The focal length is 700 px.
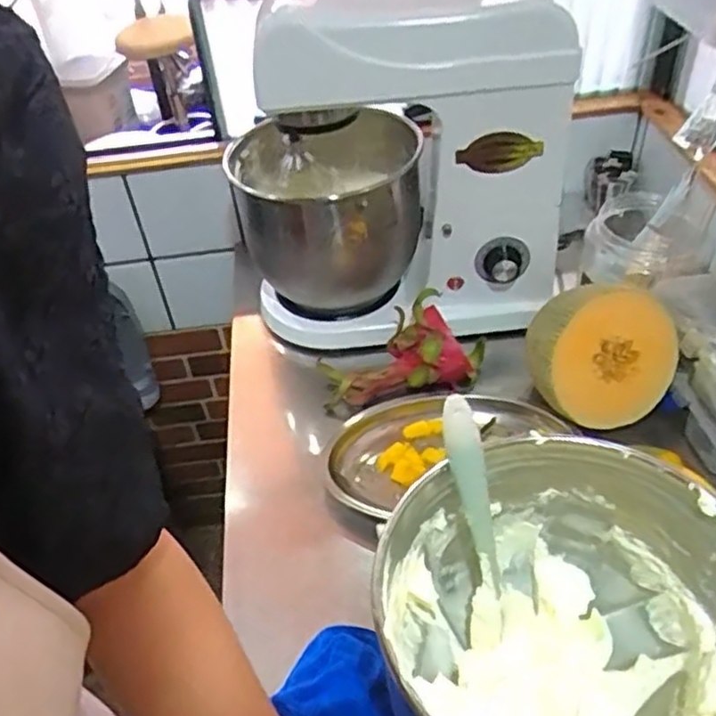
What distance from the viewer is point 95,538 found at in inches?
11.59

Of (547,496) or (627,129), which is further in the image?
(627,129)

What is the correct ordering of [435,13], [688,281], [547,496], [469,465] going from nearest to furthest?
[469,465], [547,496], [435,13], [688,281]

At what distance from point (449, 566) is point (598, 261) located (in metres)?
0.45

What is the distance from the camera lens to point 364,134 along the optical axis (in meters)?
0.84

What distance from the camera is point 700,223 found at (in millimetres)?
817

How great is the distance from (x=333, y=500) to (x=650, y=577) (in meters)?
0.30

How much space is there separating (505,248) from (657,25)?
288mm

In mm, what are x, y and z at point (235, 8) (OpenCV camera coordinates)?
(-155, -440, 895)

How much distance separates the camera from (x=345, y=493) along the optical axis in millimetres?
709

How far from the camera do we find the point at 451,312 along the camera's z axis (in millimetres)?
879

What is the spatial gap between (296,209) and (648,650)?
1.767ft

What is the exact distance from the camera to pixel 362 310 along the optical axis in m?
0.87

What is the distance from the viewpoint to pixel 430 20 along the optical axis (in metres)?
0.68

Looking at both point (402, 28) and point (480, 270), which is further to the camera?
point (480, 270)

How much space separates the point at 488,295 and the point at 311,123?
29.0 cm

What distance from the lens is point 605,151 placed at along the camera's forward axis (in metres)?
1.04

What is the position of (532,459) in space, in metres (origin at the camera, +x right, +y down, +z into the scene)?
(0.124, 0.072, 0.502)

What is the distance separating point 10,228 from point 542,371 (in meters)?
0.61

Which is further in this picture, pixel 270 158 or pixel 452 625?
pixel 270 158

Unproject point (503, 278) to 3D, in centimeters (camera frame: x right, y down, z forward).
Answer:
(17.1, -9.3, 83.7)

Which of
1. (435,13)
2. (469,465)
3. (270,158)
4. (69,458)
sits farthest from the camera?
(270,158)

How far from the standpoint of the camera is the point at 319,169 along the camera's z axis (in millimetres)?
861
